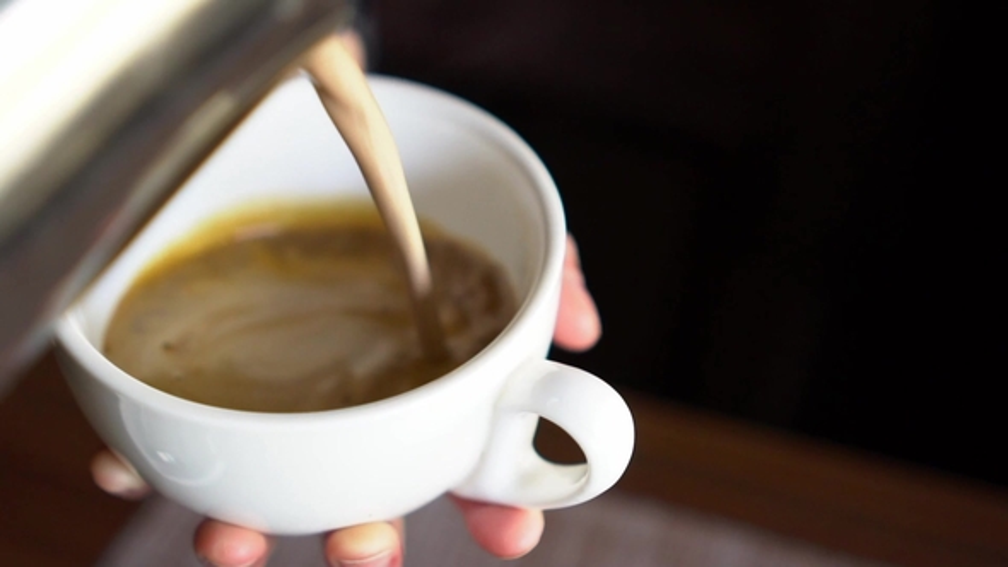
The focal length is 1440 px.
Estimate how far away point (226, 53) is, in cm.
24.0
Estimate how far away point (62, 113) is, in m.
0.223
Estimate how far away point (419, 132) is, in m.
0.337
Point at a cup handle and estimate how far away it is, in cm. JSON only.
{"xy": [571, 415], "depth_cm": 27.3}
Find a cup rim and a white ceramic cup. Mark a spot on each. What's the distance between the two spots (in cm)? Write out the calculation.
Cup rim: at (407, 398), depth ~ 26.4 cm
White ceramic cup: at (385, 431), depth ~ 26.5 cm
Offset across the image ~ 0.7 cm
Depth offset = 26.5 - 26.4 = 0.1 cm
Distance = sqrt(offset across the image**2 + depth offset**2) = sqrt(0.7**2 + 0.1**2) = 0.7 cm
